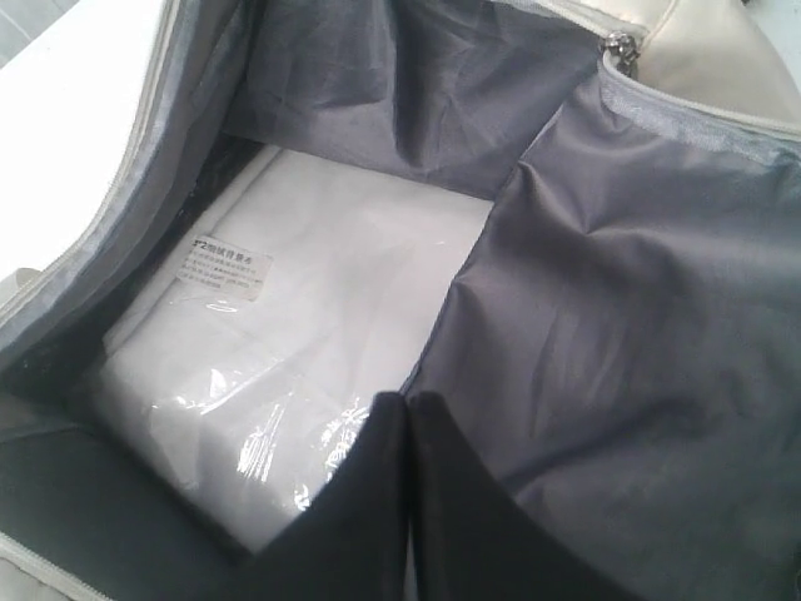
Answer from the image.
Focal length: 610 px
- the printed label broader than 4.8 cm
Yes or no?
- no
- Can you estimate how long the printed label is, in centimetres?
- 4.7 cm
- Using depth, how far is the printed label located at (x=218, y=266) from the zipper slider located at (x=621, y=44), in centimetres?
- 24.5 cm
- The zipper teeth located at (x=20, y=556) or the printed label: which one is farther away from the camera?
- the printed label
